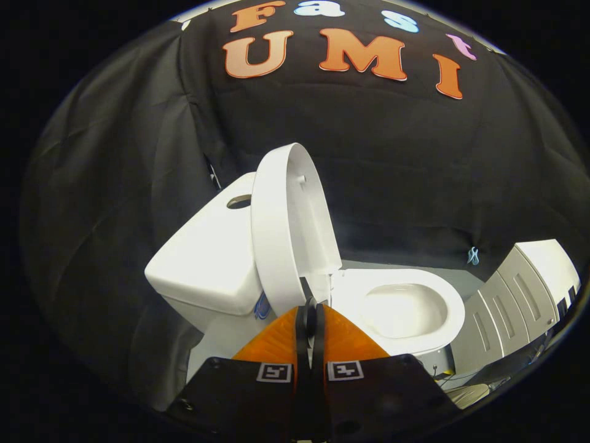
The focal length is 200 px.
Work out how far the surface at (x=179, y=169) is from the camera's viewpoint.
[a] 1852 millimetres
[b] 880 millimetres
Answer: [b] 880 millimetres
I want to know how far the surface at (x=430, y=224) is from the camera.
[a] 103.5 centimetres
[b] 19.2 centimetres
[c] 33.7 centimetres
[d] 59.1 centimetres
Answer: [a] 103.5 centimetres
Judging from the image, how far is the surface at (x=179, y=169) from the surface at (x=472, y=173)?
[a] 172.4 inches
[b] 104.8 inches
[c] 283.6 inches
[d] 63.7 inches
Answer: [d] 63.7 inches
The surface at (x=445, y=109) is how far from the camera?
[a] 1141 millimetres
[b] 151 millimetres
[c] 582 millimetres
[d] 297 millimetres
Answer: [c] 582 millimetres
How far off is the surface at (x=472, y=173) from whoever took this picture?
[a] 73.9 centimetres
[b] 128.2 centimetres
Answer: [a] 73.9 centimetres
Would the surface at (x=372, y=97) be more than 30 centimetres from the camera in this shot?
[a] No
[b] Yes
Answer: [b] Yes
